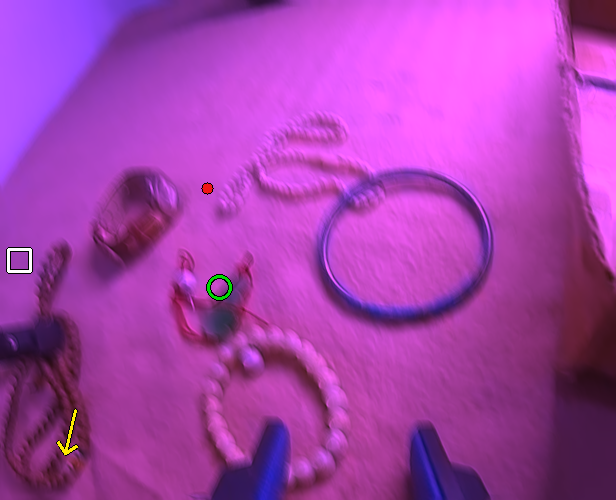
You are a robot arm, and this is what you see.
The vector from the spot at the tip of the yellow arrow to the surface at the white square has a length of 200 mm.
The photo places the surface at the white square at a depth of 293 mm.
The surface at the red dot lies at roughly 229 mm from the camera.
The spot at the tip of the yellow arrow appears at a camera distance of 170 mm.
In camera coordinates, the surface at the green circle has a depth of 184 mm.
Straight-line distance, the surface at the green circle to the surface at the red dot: 71 mm.
